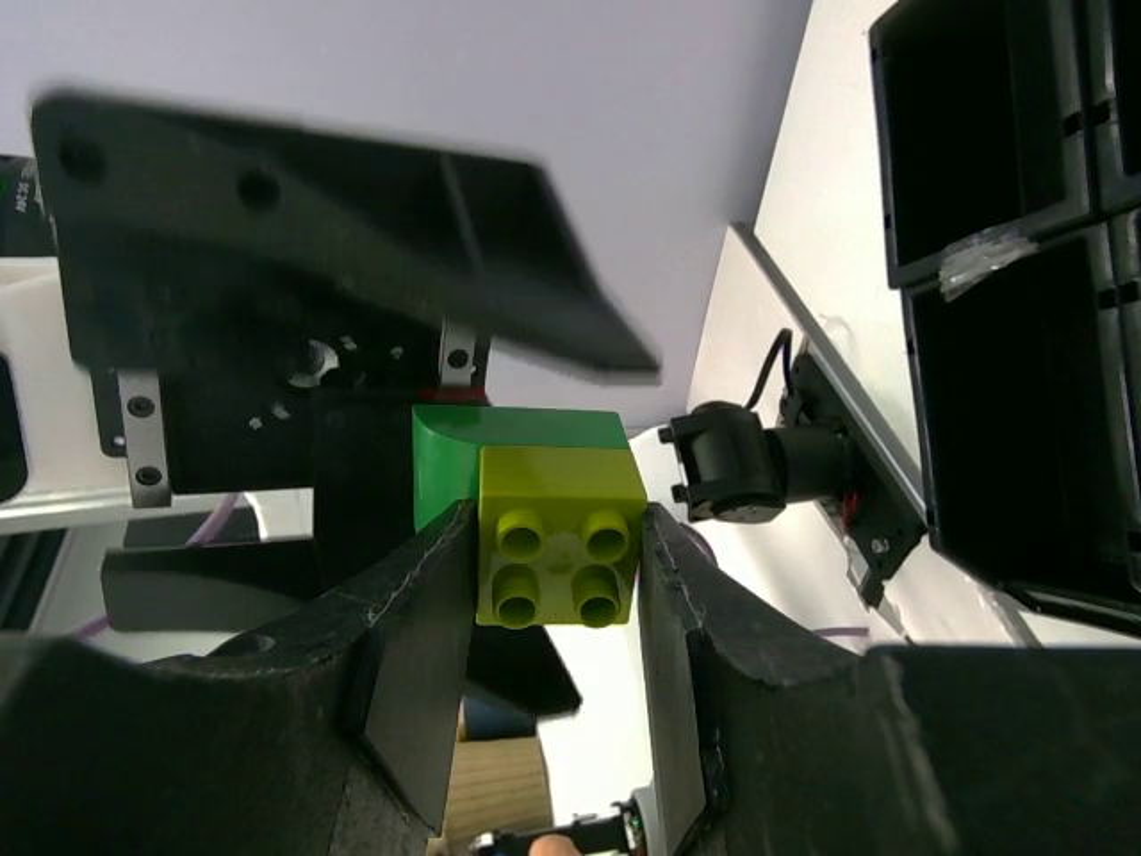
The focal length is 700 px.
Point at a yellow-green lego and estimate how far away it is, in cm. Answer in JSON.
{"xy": [560, 509], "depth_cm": 13.2}
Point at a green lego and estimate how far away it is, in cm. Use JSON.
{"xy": [450, 432], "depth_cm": 15.7}
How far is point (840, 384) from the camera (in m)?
0.559
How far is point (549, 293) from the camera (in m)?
0.133
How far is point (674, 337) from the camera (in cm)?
84.8
